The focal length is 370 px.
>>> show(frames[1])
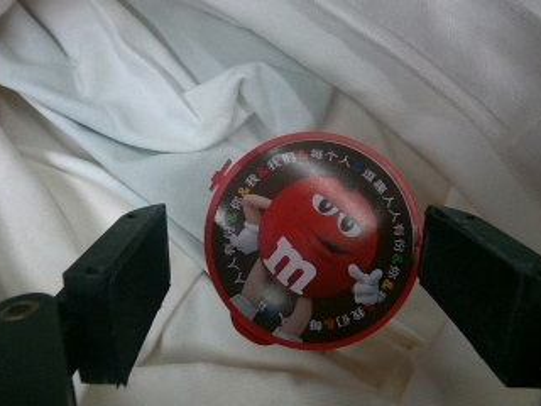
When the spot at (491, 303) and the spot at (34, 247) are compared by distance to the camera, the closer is the spot at (491, 303).
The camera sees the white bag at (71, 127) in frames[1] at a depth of sixteen centimetres.
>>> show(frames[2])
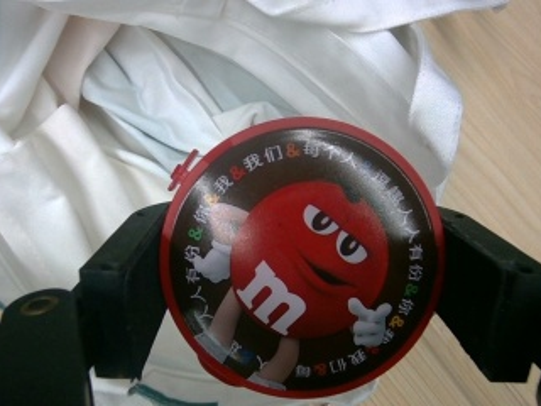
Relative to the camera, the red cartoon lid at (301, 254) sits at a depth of eight centimetres.
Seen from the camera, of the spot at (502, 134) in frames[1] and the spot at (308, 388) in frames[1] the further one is the spot at (308, 388) in frames[1].
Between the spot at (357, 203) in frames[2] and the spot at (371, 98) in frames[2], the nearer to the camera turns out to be the spot at (357, 203) in frames[2].
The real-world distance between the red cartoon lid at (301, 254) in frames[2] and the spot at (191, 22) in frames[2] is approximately twenty centimetres.
